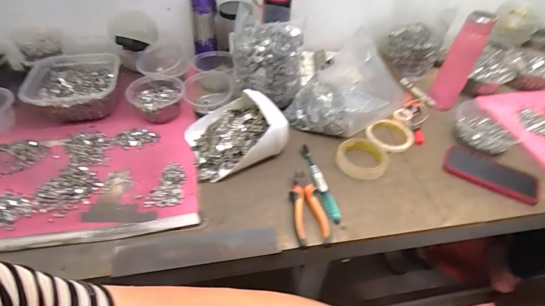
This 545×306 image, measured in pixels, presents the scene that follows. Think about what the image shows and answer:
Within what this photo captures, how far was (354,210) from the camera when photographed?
57.5 cm

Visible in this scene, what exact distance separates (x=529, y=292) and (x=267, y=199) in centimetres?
127.4

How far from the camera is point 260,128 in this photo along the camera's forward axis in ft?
2.110

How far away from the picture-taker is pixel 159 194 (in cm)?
55.8

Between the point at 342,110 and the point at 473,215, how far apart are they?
306mm

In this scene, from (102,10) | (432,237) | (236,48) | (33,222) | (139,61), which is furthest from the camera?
(102,10)

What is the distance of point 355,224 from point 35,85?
718 mm

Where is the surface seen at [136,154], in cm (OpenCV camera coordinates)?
(-26.4, 0.3, 63.0)

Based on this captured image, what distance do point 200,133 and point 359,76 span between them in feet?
1.123

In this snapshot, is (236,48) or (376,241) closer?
(376,241)

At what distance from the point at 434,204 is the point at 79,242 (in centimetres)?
60.3

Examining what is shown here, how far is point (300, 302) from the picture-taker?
0.350 m

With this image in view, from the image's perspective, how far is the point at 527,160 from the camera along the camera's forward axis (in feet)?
2.127

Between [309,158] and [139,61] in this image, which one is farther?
[139,61]

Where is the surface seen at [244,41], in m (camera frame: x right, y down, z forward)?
(-0.057, -0.228, 0.658)

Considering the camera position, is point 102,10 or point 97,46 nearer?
point 97,46

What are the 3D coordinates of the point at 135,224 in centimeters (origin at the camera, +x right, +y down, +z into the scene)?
(-22.1, 11.5, 52.1)

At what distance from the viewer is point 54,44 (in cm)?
76.3

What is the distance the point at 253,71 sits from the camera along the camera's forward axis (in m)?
0.655

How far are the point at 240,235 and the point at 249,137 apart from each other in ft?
0.650

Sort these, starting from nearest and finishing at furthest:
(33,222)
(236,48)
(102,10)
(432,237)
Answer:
(33,222)
(432,237)
(236,48)
(102,10)

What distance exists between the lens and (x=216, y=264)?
493 mm

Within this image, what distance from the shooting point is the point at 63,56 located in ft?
2.468
